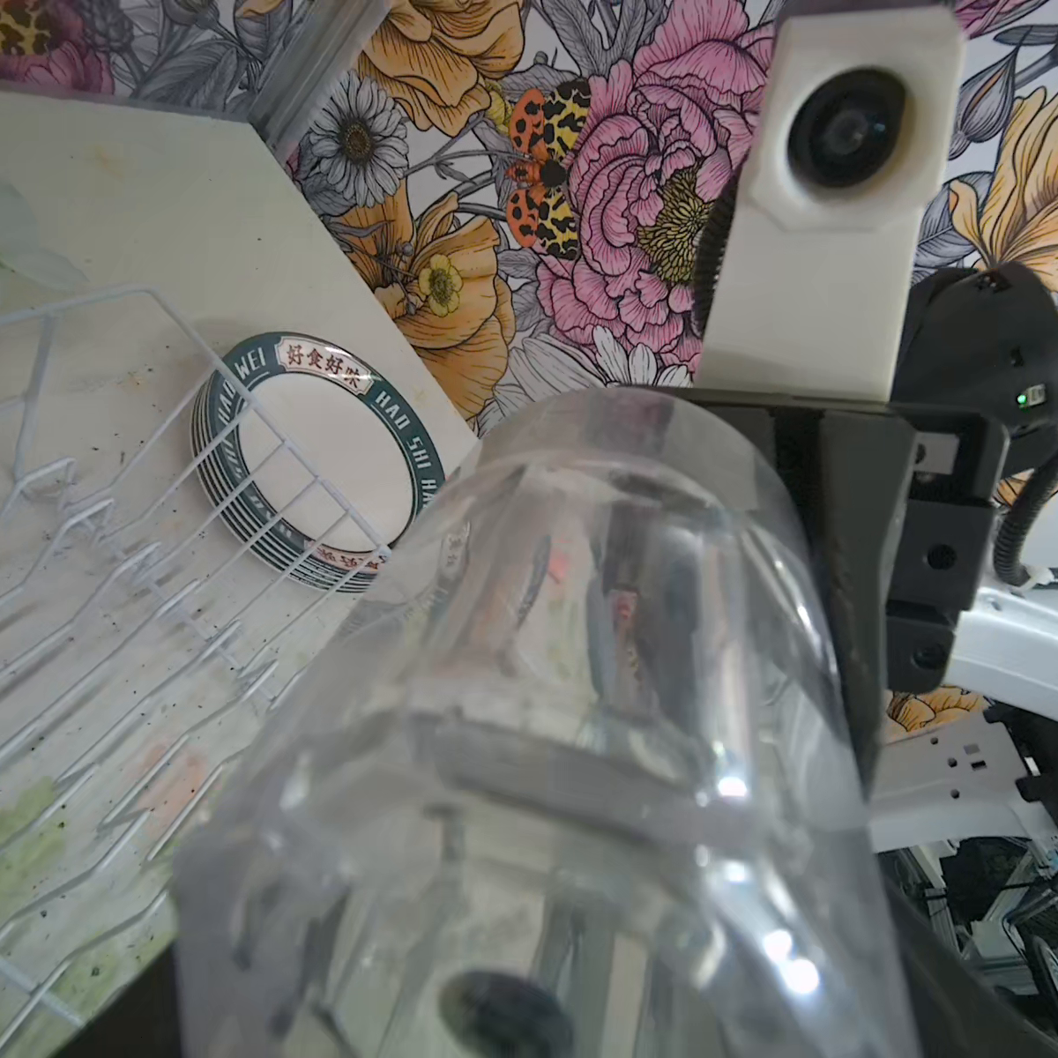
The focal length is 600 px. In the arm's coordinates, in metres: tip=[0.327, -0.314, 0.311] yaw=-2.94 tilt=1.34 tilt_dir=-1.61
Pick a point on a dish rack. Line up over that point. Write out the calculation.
Dish rack: pixel (19, 651)
Where the gripper would land: (12, 1025)
Error right in the picture ≈ -0.067 m
Error up in the picture ≈ 0.132 m
Picture right, in the arm's axes = (cos(yaw), sin(yaw)) = (cos(-2.94), sin(-2.94)) = (-0.980, -0.200)
Picture up, in the arm's axes = (-sin(yaw), cos(yaw)) = (0.200, -0.980)
Move = error right × picture right + error up × picture up = -0.067 × (-0.980, -0.200) + 0.132 × (0.200, -0.980) = (0.092, -0.116) m
Target = tip + move = (0.327, -0.314) + (0.092, -0.116) = (0.419, -0.430) m
Length of the move = √(0.092² + (-0.116)²) = 0.148 m
Lined up before moving (within 0.02 m)? 0.148 ≥ 0.02, so no
